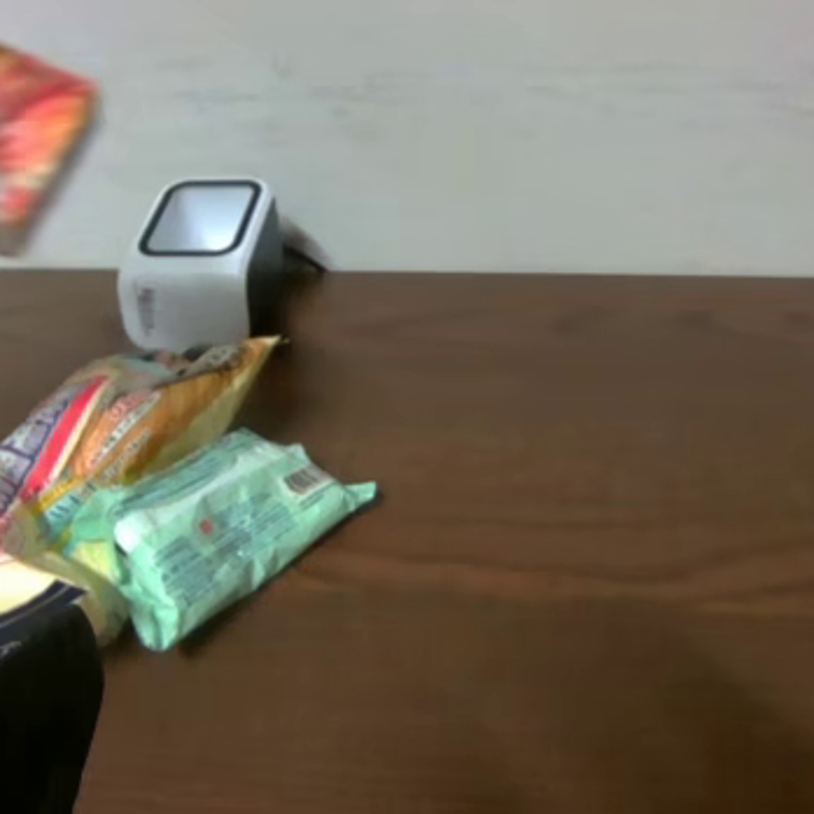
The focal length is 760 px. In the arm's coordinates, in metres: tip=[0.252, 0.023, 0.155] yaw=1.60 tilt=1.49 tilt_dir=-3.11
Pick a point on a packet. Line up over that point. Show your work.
Packet: at (218, 521)
Where the gripper would land: below the picture
Gap right in the picture ≈ -0.110 m
Gap up in the picture ≈ 0.181 m
Picture right, in the arm's axes = (cos(yaw), sin(yaw)) = (cos(1.60), sin(1.60)) = (-0.029, 1.000)
Picture up, in the arm's axes = (-sin(yaw), cos(yaw)) = (-1.000, -0.029)
Move = gap right · picture right + gap up · picture up = -0.110 · (-0.029, 1.000) + 0.181 · (-1.000, -0.029) = (-0.178, -0.115) m
Target = tip + move = (0.252, 0.023) + (-0.178, -0.115) = (0.074, -0.092) m
Length of the move = √((-0.178)² + (-0.115)²) = 0.212 m
Already lined up (within 0.02 m)? 0.212 ≥ 0.02, so no
